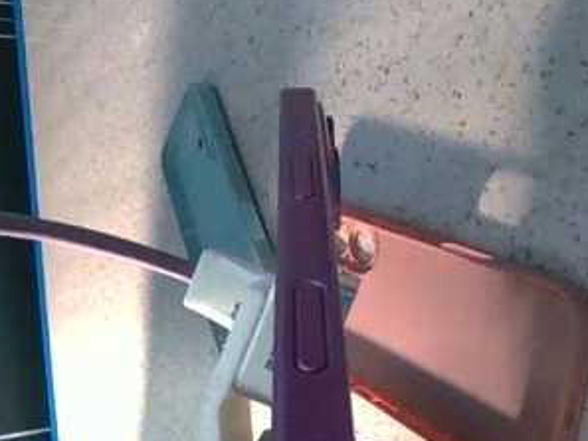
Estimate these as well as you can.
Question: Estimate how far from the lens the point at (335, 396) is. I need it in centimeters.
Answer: It's 8.9 centimeters away.

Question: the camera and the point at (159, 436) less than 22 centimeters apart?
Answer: nope

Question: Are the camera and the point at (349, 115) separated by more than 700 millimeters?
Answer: nope

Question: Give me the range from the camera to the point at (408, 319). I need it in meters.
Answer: Somewhere near 0.296 meters.

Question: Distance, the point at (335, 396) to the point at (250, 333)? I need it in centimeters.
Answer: Roughly 12.6 centimeters.

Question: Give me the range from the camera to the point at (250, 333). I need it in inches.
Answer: It's 8.4 inches away.

